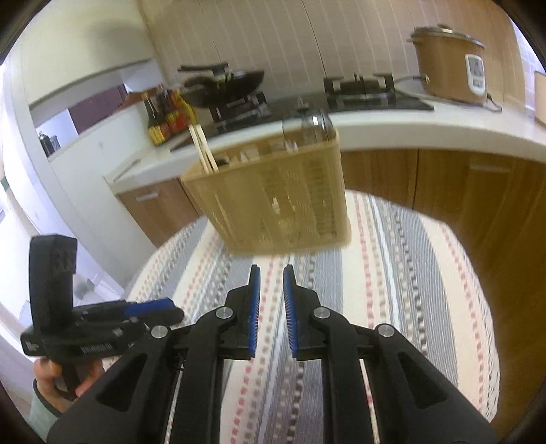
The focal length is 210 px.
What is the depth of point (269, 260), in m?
0.290
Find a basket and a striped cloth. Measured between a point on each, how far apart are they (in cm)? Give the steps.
Basket: at (277, 202), depth ≈ 23.0 cm
Striped cloth: at (404, 272), depth ≈ 20.4 cm
Difference across the image ≈ 16.8 cm
Depth difference = 23.0 − 20.4 = 2.6 cm
Distance = √(difference across the image² + depth difference²) = √(16.8² + 2.6²) = 17.0 cm
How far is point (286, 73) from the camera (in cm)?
74.3
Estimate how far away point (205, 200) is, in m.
0.248
